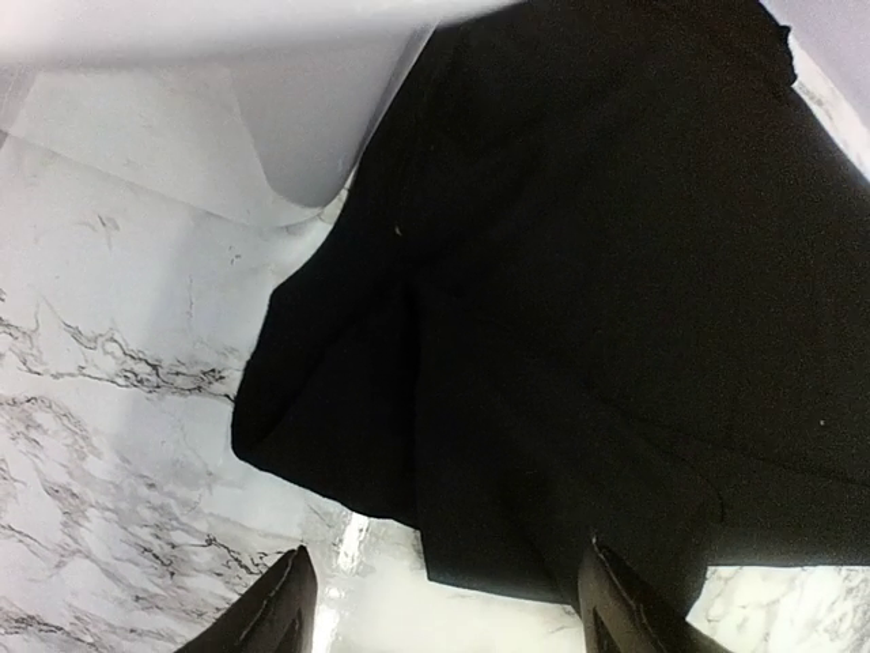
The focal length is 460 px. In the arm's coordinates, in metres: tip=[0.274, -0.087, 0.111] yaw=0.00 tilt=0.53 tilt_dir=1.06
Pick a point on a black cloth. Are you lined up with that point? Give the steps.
Black cloth: at (578, 313)
Spot straight below the gripper: (382, 466)
Error right in the picture ≈ 0.097 m
Error up in the picture ≈ 0.066 m
Picture right, in the arm's axes = (cos(yaw), sin(yaw)) = (cos(0.00), sin(0.00)) = (1.000, 0.000)
Picture up, in the arm's axes = (-sin(yaw), cos(yaw)) = (0.000, 1.000)
Move = error right × picture right + error up × picture up = 0.097 × (1.000, 0.000) + 0.066 × (0.000, 1.000) = (0.097, 0.066) m
Goal = tip + move = (0.274, -0.087) + (0.097, 0.066) = (0.371, -0.021) m
Length of the move = √(0.097² + 0.066²) = 0.117 m
Lined up (within 0.02 m)? 0.117 ≥ 0.02, so no
